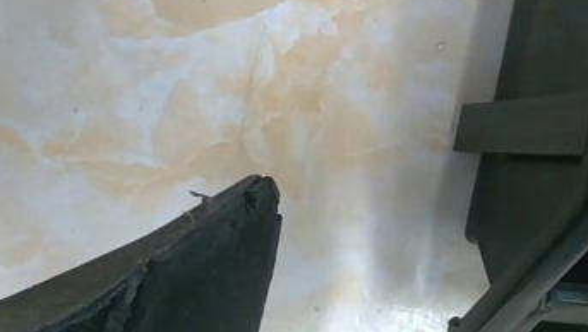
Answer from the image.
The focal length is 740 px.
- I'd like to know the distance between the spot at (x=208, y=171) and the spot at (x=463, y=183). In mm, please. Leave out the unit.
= 72
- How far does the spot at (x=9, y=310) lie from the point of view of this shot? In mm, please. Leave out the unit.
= 93
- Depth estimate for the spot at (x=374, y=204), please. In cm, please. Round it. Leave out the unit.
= 21
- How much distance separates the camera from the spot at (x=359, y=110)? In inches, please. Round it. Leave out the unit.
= 8
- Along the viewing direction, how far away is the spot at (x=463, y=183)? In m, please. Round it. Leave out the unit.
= 0.22
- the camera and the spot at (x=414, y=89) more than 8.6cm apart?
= yep
